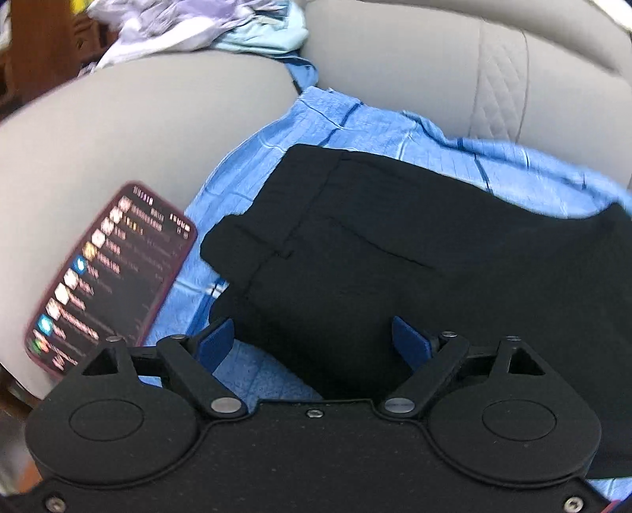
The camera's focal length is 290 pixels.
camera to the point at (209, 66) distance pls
0.328 m
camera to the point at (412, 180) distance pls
0.217 m
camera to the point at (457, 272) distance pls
0.168 m
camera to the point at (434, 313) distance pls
0.151 m
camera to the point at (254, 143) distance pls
0.330 m
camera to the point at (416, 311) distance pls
0.152 m
